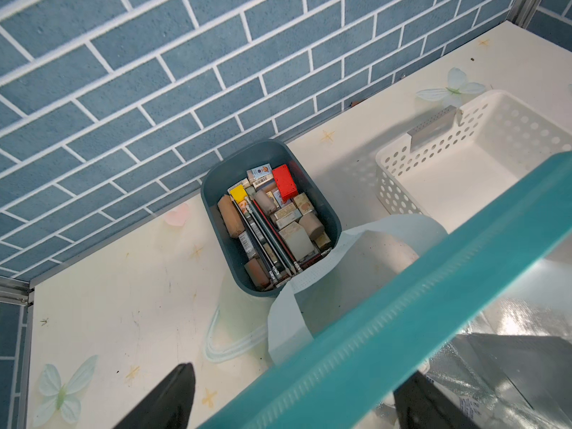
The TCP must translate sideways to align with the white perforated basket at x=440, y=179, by 0.245 metres to the right.
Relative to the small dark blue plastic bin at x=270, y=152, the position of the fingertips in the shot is lower.
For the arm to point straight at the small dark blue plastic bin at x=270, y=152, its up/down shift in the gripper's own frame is 0.007 metres up.
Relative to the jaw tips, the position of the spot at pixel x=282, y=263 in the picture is higher.
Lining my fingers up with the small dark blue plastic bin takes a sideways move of 0.041 metres to the left.
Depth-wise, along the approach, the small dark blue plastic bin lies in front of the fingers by 0.391 metres.
